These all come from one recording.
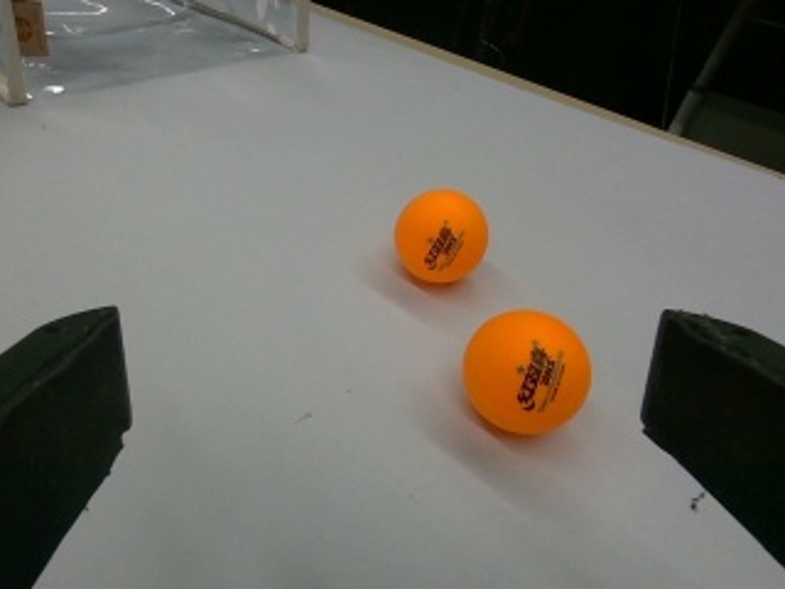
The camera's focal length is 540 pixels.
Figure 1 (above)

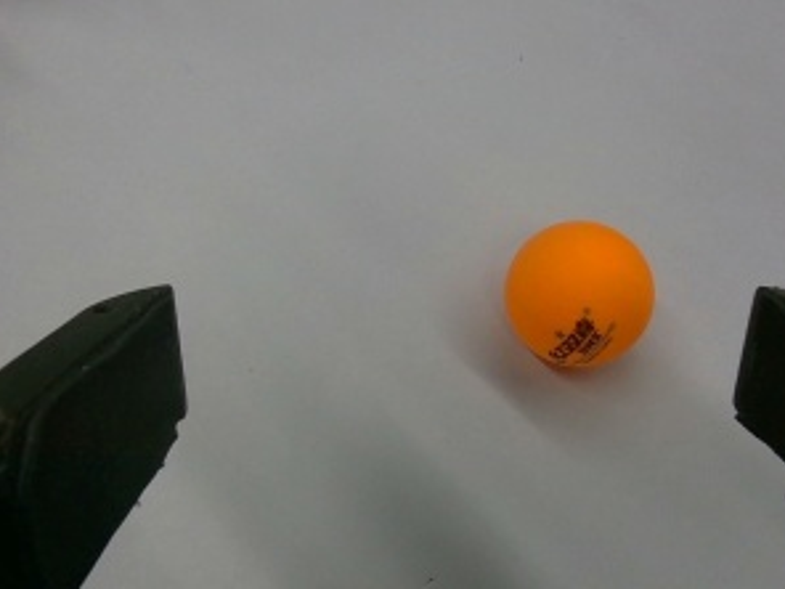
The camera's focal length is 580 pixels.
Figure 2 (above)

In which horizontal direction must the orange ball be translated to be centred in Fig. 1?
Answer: left
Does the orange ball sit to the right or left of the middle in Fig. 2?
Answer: right
